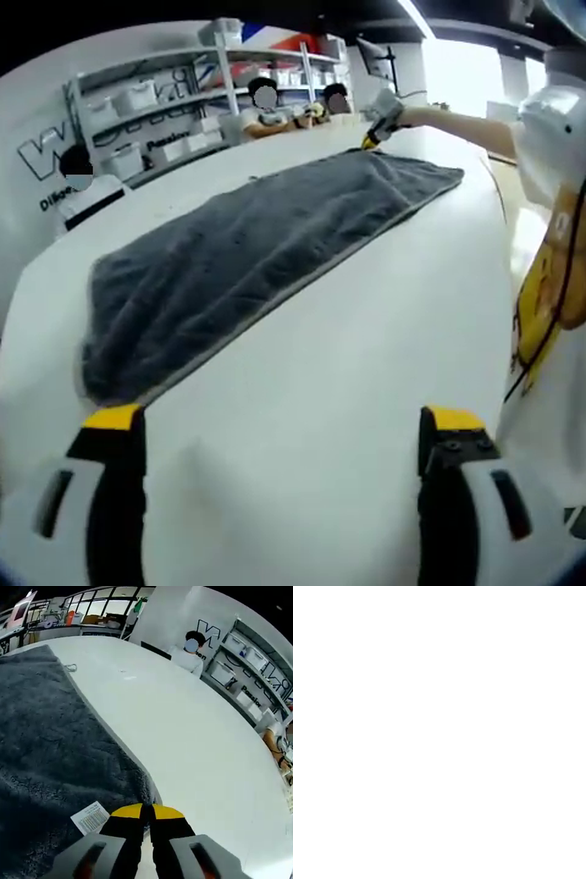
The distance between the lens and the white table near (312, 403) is 5.8 in.
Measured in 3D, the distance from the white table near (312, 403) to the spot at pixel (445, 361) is 3.7 in.
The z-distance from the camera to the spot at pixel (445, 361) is 5.8 in.
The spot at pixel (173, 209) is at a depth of 19.6 in.
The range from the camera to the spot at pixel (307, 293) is 8.8 in.
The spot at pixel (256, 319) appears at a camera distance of 8.3 in.
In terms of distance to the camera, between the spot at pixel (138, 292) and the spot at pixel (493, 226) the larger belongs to the spot at pixel (493, 226).
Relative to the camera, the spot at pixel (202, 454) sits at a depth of 5.0 in.
